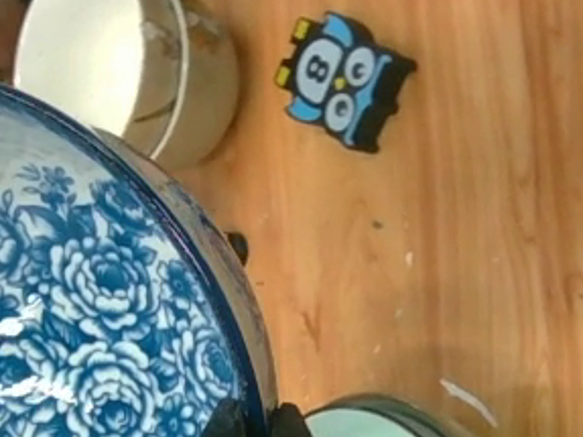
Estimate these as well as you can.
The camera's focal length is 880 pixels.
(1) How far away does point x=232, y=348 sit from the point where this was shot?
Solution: about 13.1 cm
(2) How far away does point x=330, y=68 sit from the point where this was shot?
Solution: about 43.2 cm
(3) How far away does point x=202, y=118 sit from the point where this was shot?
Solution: about 46.5 cm
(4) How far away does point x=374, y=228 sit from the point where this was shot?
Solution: about 42.8 cm
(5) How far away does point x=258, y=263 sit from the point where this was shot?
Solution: about 48.6 cm
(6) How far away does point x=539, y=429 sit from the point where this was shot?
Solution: about 35.7 cm
